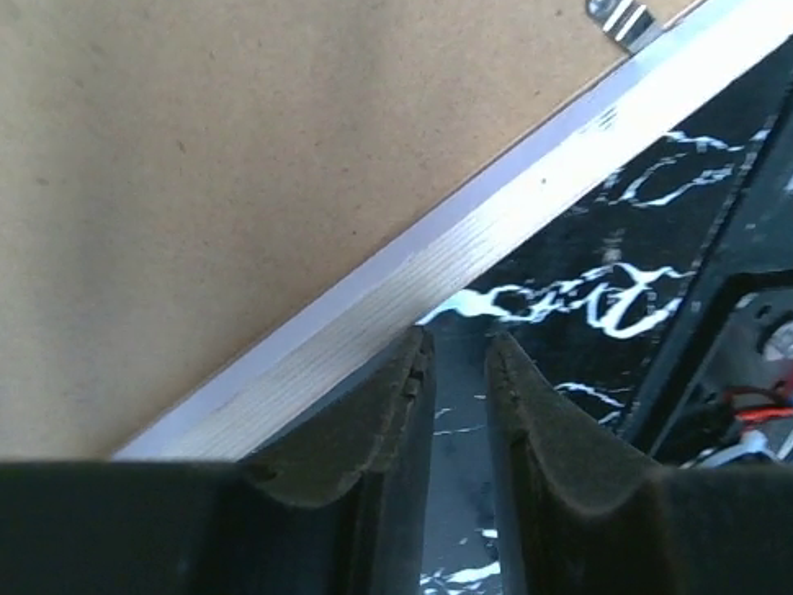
[request] Where does the small metal clip sit, left or right, with respect to the gripper?
[reply] That's right.
[request] What's the z-distance of the small metal clip from the camera?
[reply] Looks like 14.6 centimeters.
